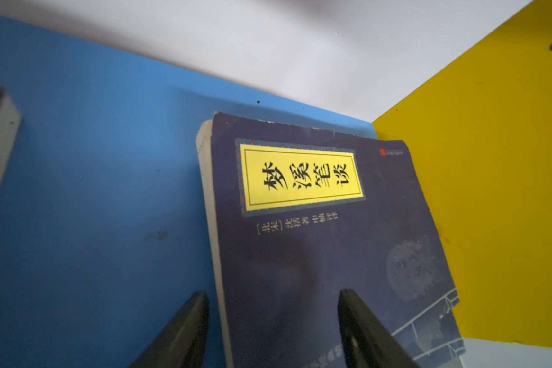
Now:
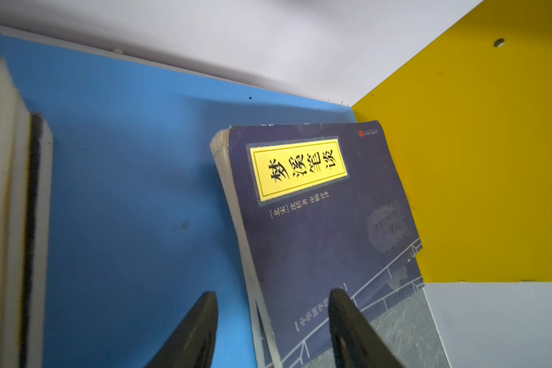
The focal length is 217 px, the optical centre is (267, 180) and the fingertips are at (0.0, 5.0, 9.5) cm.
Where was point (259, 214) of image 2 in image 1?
[242, 226]
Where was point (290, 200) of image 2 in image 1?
[286, 216]
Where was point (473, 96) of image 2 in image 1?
[524, 110]
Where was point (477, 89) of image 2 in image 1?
[528, 102]
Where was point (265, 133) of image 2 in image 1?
[262, 129]
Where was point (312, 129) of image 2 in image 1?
[323, 137]
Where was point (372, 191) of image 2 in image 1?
[394, 221]
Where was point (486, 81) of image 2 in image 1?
[541, 92]
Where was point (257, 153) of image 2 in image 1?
[249, 152]
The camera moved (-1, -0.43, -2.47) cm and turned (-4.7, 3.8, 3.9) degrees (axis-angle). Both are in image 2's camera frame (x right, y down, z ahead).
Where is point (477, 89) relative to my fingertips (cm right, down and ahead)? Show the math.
In image 1: (528, 102)
Lens distortion: small
With the camera's turn undone = (528, 102) rotated by (4.7, -3.8, -3.9) degrees = (497, 71)
Parallax in x = 497 − 477 = 20 px
Pixels from centre = 497 − 267 = 230 px
Depth = (focal length × move right − pixels from centre × move ahead) / parallax = (217 × (-1) − 230 × (-2.47)) / 20 = (-217 − (-568.1)) / 20 = 351.1 / 20 = 17.6 cm
Right of the camera ≈ 17.1 cm
Down from the camera ≈ -6.9 cm
From the fingertips = (right, down, depth) − fingertips = (17.1, -6.9, 17.6) − (0.0, 5.0, 9.5) = (17.1, -11.9, 8.1) cm
Is that point where the fingertips would close? no
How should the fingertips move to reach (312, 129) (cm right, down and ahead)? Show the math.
In image 1: (323, 137)
Lens distortion: small, but non-square pixels can throw off triangulation
Depth by eye ≈ 16.4 cm
Right of the camera ≈ 3.4 cm
Down from the camera ≈ -3.6 cm
From the fingertips = (right, down, depth) − fingertips = (3.4, -3.6, 16.4) − (0.0, 5.0, 9.5) = (3.4, -8.6, 6.9) cm
Is that point where the fingertips would close? no
